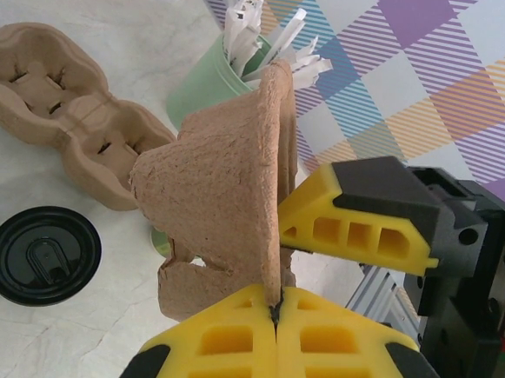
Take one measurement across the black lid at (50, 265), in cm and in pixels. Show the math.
True span ≈ 8.9 cm
Opposite edges: (50, 207), (50, 303)
Span in pixels = 303 - 207 = 96 px
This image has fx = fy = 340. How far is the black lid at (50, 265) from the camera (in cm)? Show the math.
Depth = focal length * true span / span in pixels = 340 * 8.9 / 96 = 31.5 cm
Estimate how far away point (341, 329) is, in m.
0.069
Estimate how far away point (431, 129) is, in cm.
58.7
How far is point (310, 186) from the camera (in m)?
0.130
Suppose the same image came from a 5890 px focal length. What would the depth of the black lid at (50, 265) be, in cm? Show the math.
Depth = focal length * true span / span in pixels = 5890 * 8.9 / 96 = 546.1 cm
